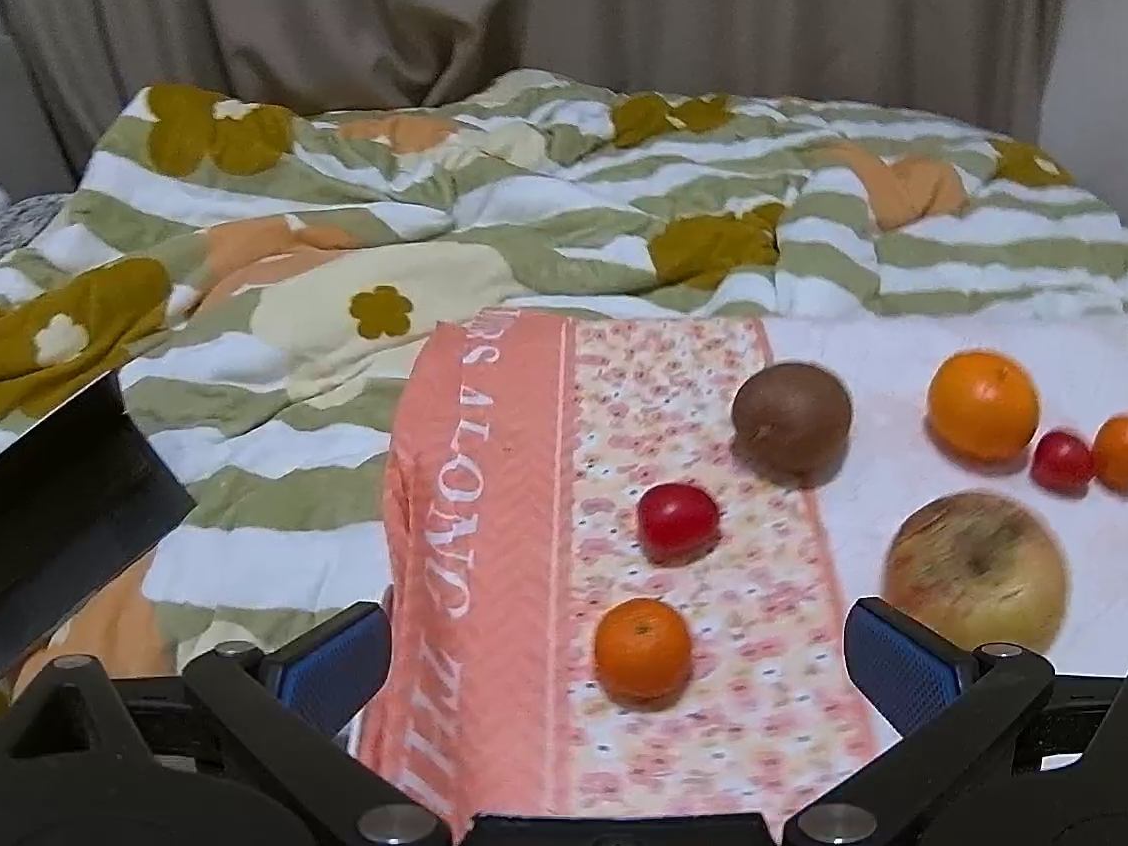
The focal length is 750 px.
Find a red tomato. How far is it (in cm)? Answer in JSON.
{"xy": [676, 517], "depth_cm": 29.8}
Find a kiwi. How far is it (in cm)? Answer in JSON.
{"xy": [793, 408], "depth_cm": 32.5}
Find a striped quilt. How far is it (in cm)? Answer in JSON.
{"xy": [259, 264], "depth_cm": 79.8}
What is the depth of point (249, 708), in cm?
8.1
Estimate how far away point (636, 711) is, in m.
0.257
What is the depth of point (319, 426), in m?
0.665
